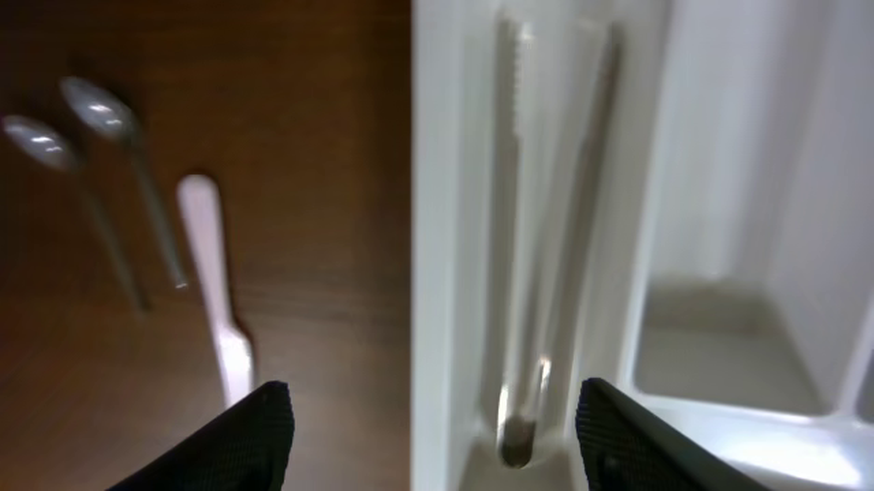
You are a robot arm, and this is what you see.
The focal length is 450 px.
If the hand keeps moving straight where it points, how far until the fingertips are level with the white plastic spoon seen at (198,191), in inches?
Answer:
6.9
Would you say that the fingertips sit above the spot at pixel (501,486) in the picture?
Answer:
yes
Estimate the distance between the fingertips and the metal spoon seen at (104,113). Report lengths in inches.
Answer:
10.7
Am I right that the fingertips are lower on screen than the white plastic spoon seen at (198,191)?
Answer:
yes
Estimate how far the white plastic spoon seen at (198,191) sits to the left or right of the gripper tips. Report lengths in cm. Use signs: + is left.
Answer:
14.1
